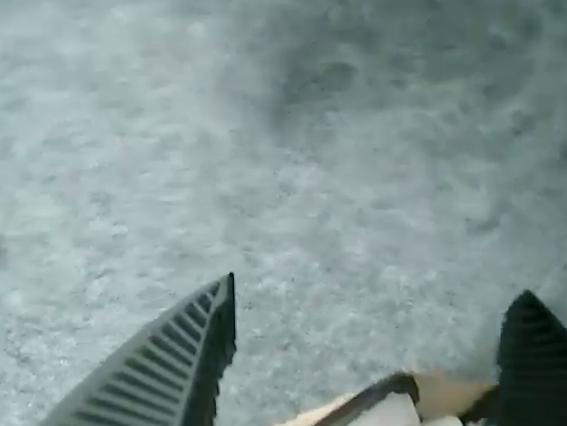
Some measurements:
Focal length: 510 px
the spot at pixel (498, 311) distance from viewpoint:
20.0 centimetres
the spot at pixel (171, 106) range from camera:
15.2 centimetres
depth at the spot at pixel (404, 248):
18.4 centimetres
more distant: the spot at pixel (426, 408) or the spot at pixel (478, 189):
the spot at pixel (426, 408)
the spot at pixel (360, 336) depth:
20.1 centimetres
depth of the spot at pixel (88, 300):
18.4 centimetres
